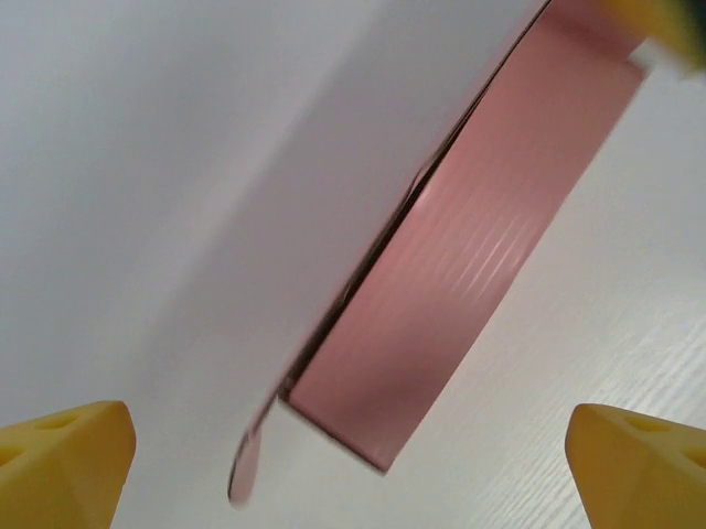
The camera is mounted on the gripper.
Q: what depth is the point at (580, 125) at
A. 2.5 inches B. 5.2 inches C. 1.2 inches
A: B
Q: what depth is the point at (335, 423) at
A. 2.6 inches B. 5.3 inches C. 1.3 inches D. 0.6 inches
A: B
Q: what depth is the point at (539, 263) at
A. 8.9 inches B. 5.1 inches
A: A
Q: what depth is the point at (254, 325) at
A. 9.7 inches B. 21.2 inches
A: A
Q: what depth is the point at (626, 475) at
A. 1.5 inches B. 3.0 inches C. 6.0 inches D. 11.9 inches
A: B
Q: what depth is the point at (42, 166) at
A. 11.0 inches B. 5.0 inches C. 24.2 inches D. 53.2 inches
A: A
